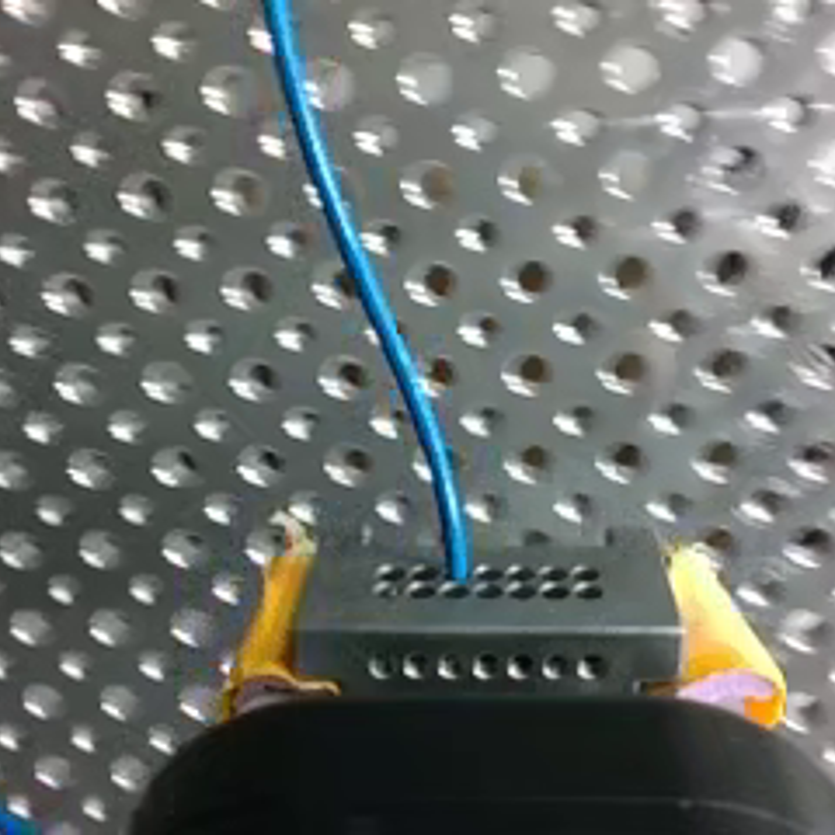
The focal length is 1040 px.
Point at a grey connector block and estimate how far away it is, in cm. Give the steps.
Position in the image: (561, 621)
Endpoints: (300, 615), (676, 611)
Size in the image = √((676 − 300)² + (615 − 611)²) = 376 px
True size ≈ 4.3 cm
Depth = focal length × true size / size in the image = 1040 × 4.3 / 376 = 11.9 cm
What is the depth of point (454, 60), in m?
0.21
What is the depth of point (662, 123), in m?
0.20
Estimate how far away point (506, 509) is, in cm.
23.2
